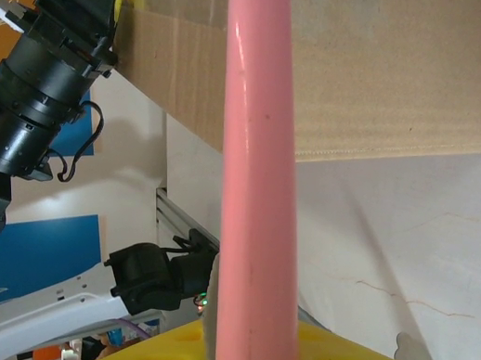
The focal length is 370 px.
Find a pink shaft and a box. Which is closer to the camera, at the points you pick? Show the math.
Pink shaft: pixel (256, 341), depth ~ 5.9 cm
Box: pixel (410, 70), depth ~ 14.6 cm
Comparison: 5.9 < 14.6
Answer: pink shaft
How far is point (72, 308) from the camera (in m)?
0.425
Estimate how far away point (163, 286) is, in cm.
46.8
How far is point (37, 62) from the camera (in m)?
0.257
